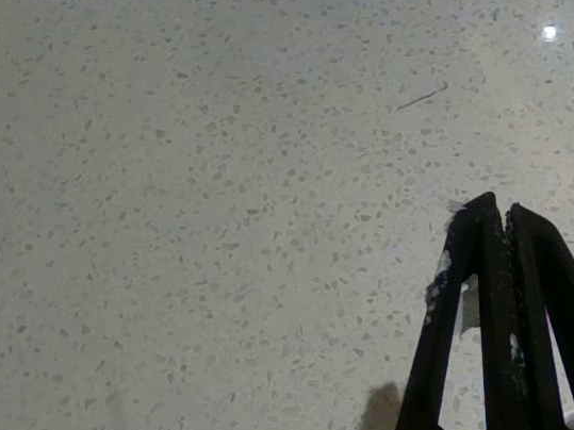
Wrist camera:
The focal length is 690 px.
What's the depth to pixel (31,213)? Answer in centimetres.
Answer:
approximately 32.2 centimetres
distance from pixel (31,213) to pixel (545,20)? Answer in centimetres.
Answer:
approximately 24.6 centimetres
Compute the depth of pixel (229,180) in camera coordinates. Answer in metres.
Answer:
approximately 0.310 metres
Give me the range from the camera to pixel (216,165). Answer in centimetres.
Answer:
approximately 31.5 centimetres
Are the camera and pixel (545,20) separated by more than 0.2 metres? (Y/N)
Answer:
Y
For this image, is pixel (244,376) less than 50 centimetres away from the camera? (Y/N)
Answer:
Y
